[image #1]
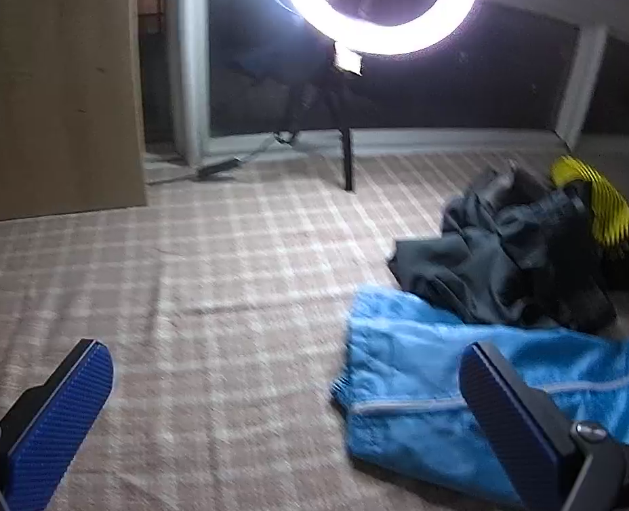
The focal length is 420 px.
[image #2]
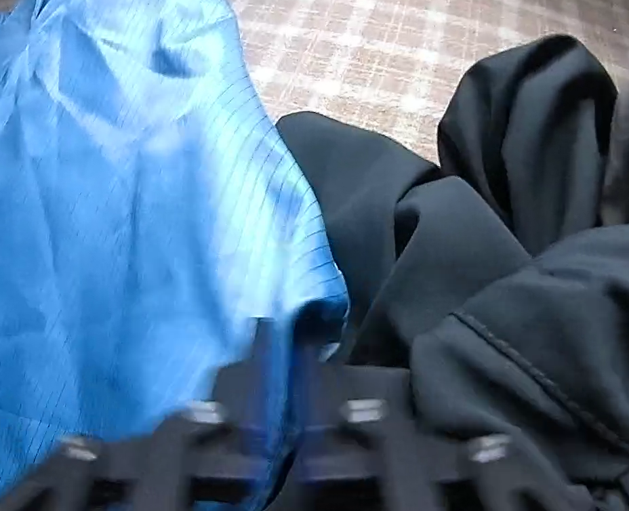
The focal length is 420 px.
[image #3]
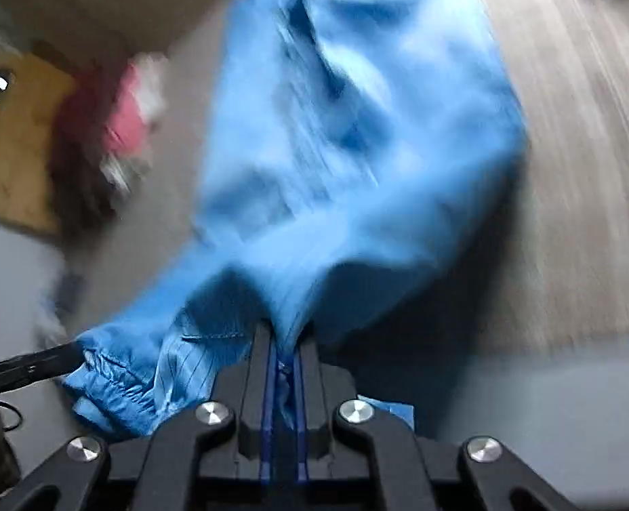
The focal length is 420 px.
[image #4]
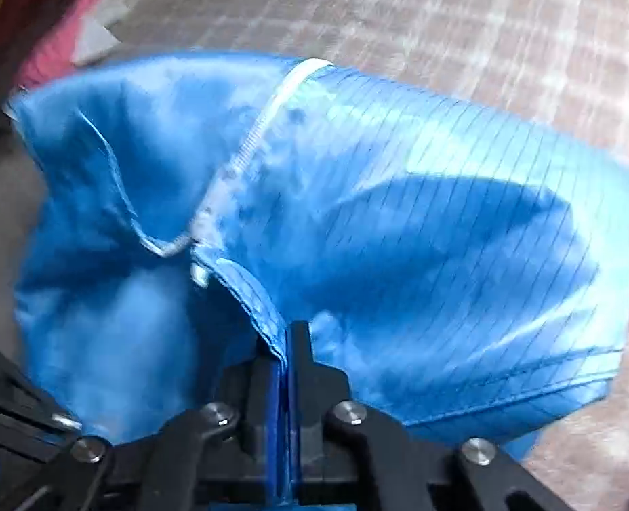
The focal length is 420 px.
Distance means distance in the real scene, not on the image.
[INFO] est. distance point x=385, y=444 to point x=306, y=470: 0.6 in.
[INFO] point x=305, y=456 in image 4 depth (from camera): 2.8 in.
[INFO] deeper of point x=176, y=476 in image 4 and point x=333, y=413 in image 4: Point x=333, y=413 in image 4.
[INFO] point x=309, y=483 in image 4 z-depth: 2.6 in.
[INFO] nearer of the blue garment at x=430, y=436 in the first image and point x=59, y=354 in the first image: The blue garment at x=430, y=436 in the first image.
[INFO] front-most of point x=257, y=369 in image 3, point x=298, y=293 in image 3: Point x=257, y=369 in image 3.
